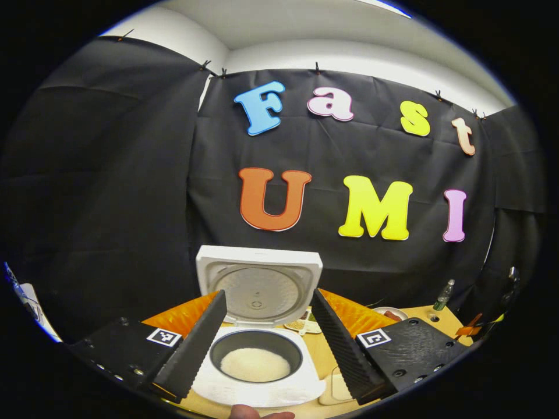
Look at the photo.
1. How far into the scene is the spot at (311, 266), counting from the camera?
Around 12.2 inches.
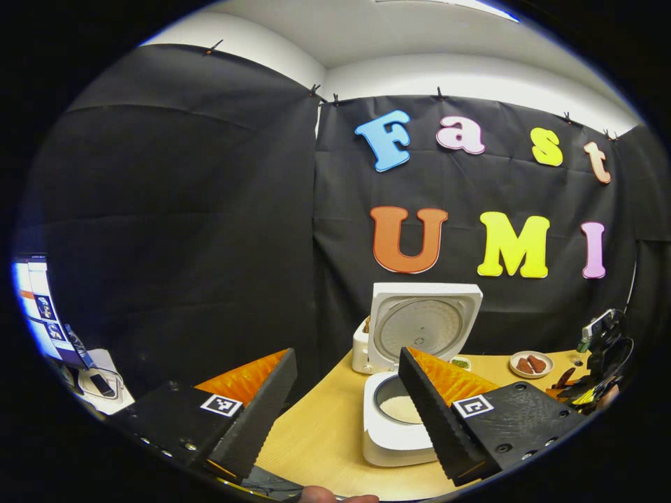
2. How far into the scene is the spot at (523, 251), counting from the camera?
Around 25.5 inches.
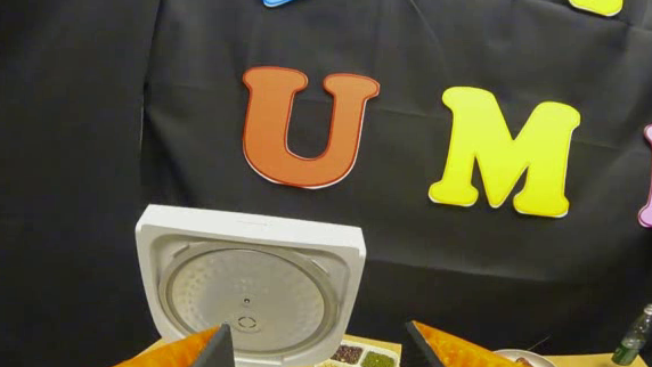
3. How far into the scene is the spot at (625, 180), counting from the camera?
Around 25.5 inches.
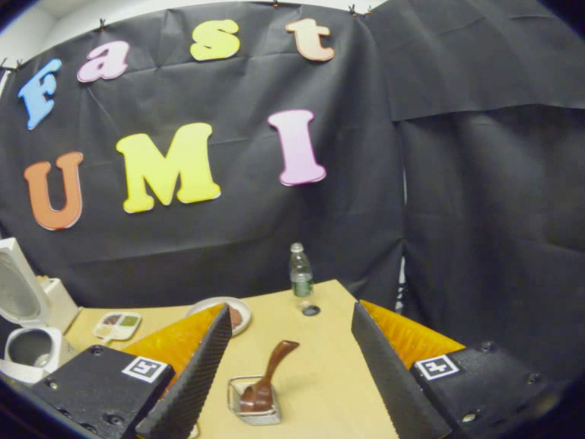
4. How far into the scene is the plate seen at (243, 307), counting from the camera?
Around 26.5 inches.
